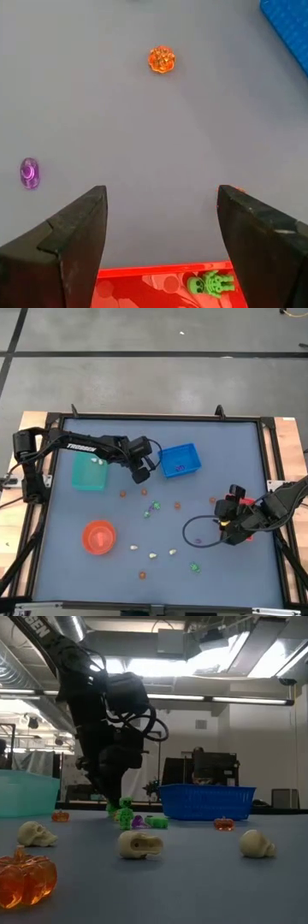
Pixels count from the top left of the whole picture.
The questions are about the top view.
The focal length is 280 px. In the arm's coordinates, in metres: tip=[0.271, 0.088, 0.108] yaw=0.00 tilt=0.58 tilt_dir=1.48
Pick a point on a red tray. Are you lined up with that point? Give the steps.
Red tray: pixel (164, 286)
Spot straight below the gripper: (143, 207)
Gap right in the picture ≈ 0.016 m
Gap up in the picture ≈ -0.059 m
Picture right, in the arm's axes = (cos(yaw), sin(yaw)) = (cos(0.00), sin(0.00)) = (1.000, 0.000)
Picture up, in the arm's axes = (-sin(yaw), cos(yaw)) = (0.000, 1.000)
Move = gap right × picture right + gap up × picture up = 0.016 × (1.000, 0.000) + (-0.059) × (0.000, 1.000) = (0.016, -0.059) m
Target = tip + move = (0.271, 0.088) + (0.016, -0.059) = (0.287, 0.029) m
Length of the move = √(0.016² + (-0.059)²) = 0.061 m
Lined up (within 0.02 m)? 0.061 ≥ 0.02, so no
